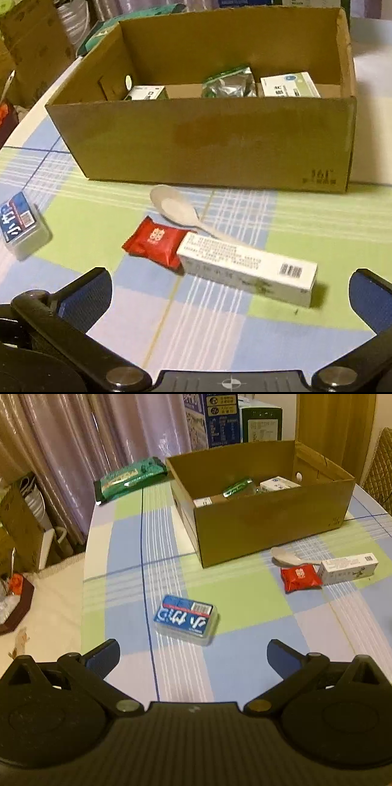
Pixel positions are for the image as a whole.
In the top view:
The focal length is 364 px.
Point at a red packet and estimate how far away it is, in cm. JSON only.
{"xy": [154, 242], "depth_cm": 35.3}
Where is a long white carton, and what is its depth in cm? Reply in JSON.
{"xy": [249, 269], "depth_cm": 30.0}
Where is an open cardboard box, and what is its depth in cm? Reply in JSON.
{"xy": [213, 140], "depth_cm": 35.8}
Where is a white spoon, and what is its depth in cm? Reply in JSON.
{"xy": [178, 213], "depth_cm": 39.1}
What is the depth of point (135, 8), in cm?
157.6
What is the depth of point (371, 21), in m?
0.646
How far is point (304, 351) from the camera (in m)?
0.279
